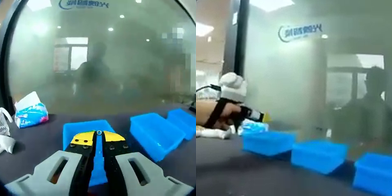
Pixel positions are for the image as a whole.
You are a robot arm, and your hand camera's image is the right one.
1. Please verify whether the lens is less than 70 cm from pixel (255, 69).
No.
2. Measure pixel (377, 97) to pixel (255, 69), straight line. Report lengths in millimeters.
648
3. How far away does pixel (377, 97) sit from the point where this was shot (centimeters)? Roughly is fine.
60
